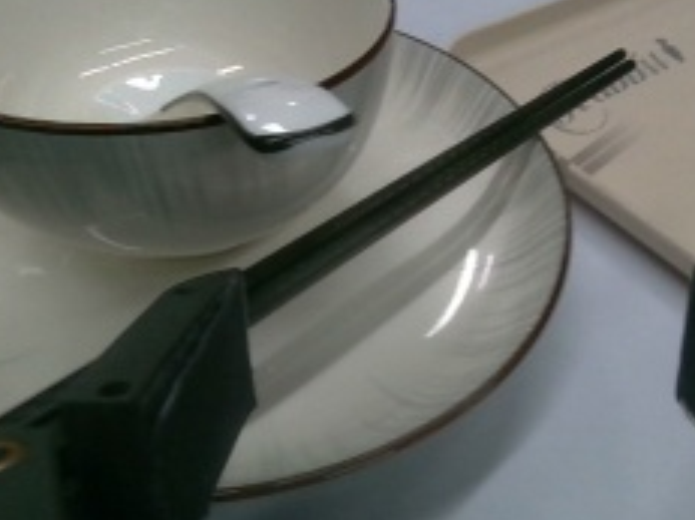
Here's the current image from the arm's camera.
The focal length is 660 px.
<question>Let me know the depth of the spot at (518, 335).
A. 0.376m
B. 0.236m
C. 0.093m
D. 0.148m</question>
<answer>D.</answer>
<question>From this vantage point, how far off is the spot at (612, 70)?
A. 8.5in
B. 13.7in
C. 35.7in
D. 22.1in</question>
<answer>A.</answer>
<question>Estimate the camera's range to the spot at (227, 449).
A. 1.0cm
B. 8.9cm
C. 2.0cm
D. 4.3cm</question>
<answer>B.</answer>
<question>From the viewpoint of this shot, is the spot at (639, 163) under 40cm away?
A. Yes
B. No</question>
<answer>A.</answer>
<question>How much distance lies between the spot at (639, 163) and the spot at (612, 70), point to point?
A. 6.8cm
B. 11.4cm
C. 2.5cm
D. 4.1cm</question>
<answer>D.</answer>
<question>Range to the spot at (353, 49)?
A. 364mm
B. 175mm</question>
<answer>B.</answer>
